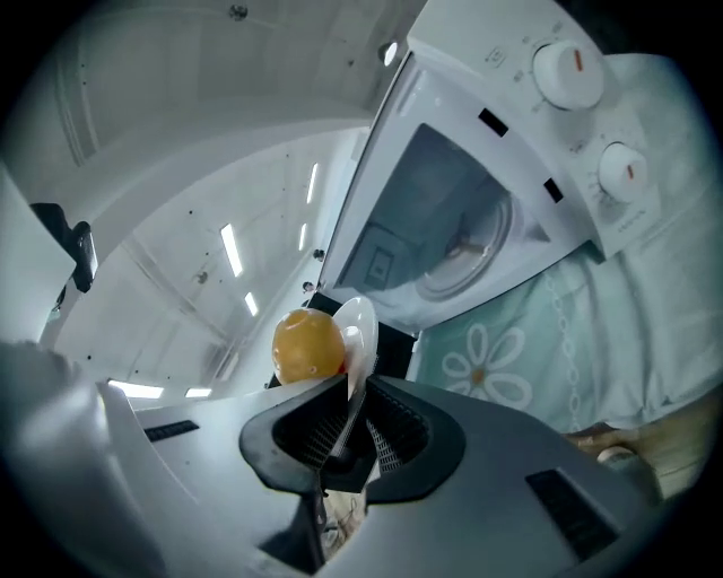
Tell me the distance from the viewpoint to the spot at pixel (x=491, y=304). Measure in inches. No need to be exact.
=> 8 inches
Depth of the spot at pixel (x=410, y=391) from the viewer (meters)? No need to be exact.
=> 0.08 meters
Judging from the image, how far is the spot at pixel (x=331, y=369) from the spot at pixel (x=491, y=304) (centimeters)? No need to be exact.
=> 24 centimeters
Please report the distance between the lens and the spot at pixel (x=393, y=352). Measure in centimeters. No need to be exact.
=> 32 centimeters
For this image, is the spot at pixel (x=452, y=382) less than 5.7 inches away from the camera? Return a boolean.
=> false
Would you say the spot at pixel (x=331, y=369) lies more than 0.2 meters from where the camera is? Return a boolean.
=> false
